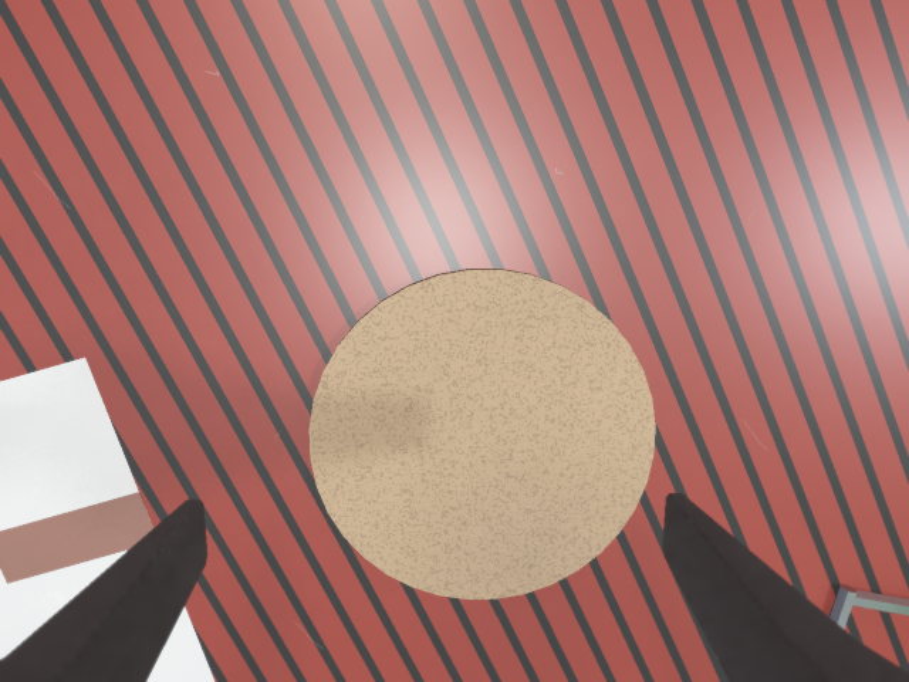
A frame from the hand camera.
Project the fingertip-to-hex key near 864,600 vector onto the approach axis: how long is it?
1: 6.7 centimeters
2: 12.9 centimeters
Answer: 1
How far are the gripper fingertips from the coaster near 482,434?
1: 6.9 centimeters
2: 4.0 centimeters
Answer: 1
how much do i slide the jaws over and up or down so they're lined up on the hex key near 864,600
1: right 13.7 centimeters, down 6.2 centimeters
2: right 13.7 centimeters, up 6.2 centimeters
3: left 13.7 centimeters, down 6.2 centimeters
4: left 13.7 centimeters, up 6.2 centimeters
Answer: 1
Work out how far left or right pixel 651,530 is from the claw.
1: left 6.8 centimeters
2: right 6.8 centimeters
Answer: 2
How far is pixel 229,678 from the fingertips, broken down into sideways, up-down and forward-back?
1: left 6.7 centimeters, down 8.8 centimeters, forward 6.9 centimeters
2: right 6.7 centimeters, up 8.8 centimeters, forward 6.9 centimeters
3: right 6.7 centimeters, down 8.8 centimeters, forward 6.9 centimeters
4: left 6.7 centimeters, up 8.8 centimeters, forward 6.9 centimeters
Answer: 1
How far left or right should I steer the arm to line up with pixel 631,22?
1: left 5.5 centimeters
2: right 5.5 centimeters
Answer: 2
